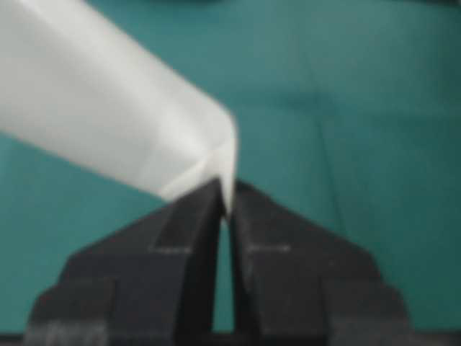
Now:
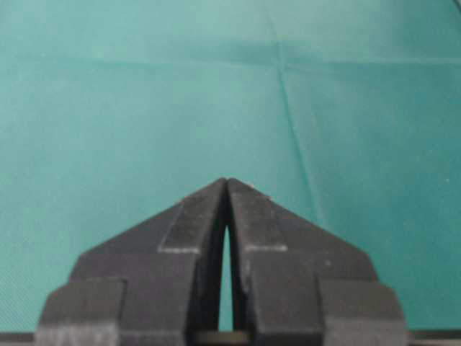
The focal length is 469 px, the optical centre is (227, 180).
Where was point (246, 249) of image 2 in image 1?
on the gripper
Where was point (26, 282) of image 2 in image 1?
hidden
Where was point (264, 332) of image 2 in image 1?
on the gripper
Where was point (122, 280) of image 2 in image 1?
on the gripper
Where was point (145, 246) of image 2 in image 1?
on the gripper
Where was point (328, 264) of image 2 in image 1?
on the gripper
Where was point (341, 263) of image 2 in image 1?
on the gripper
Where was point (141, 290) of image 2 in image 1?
on the gripper
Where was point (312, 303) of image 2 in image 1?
on the gripper
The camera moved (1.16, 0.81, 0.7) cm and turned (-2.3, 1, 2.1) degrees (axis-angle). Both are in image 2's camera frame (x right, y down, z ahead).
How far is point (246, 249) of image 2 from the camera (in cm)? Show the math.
Match in image 1: it moves with the camera, so can't triangulate
Depth by eye ≈ 9.3 cm
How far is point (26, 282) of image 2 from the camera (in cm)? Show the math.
Match in image 1: hidden, so can't triangulate
Depth by eye ≈ 26.1 cm
